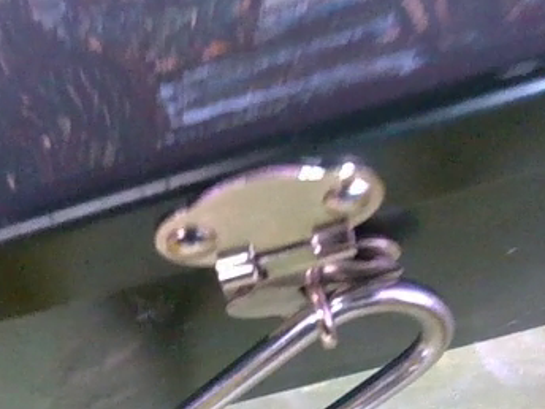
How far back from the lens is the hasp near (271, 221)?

61 millimeters

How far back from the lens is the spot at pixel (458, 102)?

54 millimeters

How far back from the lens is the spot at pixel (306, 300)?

77 millimeters

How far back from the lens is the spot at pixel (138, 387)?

110 millimeters

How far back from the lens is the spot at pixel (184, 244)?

63 millimeters

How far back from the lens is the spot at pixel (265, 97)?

58 millimeters

